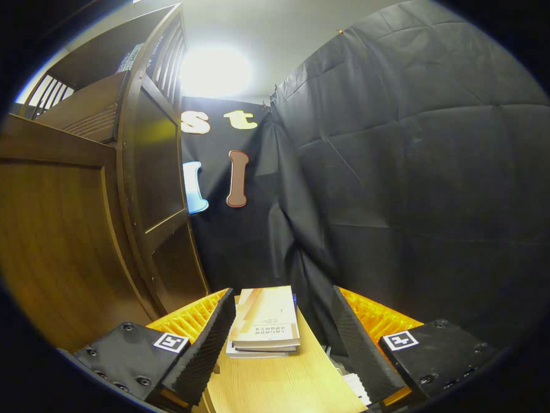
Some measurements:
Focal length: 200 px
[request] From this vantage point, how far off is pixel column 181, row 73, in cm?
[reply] 44.7 centimetres
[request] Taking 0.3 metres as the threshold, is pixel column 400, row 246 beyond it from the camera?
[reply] yes
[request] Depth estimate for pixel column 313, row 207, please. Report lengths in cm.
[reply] 97.9 centimetres
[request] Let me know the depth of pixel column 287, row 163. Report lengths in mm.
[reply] 1104 millimetres
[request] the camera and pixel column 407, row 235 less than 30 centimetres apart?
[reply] no
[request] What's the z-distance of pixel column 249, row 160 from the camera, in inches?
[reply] 40.7 inches
